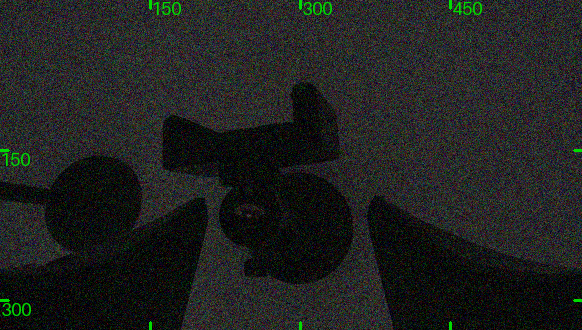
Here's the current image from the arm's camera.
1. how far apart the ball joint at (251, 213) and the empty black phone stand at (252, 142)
3.1 cm.
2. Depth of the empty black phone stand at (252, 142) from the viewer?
11.4 cm.
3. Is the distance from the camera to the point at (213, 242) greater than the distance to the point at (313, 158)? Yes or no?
Yes.
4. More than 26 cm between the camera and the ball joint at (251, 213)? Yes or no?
No.
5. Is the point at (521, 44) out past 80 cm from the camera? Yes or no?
No.
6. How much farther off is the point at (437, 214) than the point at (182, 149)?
17.8 cm.
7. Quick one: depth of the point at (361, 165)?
32.7 cm.
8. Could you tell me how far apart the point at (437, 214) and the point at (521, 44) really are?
22.1 cm.
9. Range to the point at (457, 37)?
34.7 cm.
